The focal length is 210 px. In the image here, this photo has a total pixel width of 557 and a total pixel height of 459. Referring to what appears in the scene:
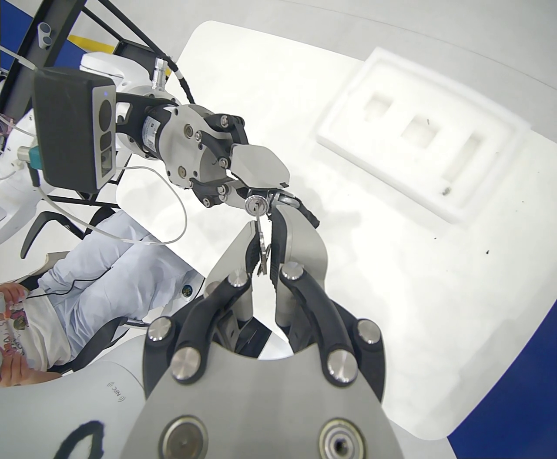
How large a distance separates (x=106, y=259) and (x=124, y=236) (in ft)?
0.360

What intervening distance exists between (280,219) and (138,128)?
0.184m

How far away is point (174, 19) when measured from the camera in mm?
1445

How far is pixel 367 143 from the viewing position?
1.255 feet

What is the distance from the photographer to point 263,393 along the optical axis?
2.07 inches

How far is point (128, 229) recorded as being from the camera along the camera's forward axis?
28.16 inches

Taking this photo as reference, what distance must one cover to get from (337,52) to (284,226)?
4.434ft

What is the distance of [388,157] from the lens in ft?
1.218

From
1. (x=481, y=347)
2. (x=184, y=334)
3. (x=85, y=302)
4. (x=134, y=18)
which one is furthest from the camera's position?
(x=134, y=18)

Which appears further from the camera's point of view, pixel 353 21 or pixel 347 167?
pixel 353 21

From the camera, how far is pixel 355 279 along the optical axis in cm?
41.2

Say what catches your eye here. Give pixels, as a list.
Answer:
- keyhole (255, 205)
- key (262, 246)

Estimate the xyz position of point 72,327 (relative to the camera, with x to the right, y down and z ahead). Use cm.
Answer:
(-66.7, 35.9, 66.0)

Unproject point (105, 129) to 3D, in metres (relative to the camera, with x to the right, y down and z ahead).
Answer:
(-0.116, -0.065, 0.142)

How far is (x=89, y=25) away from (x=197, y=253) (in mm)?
2774

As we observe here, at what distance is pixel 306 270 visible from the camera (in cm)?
9.7

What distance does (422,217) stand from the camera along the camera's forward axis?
0.380 meters

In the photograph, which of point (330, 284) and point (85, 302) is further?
point (85, 302)
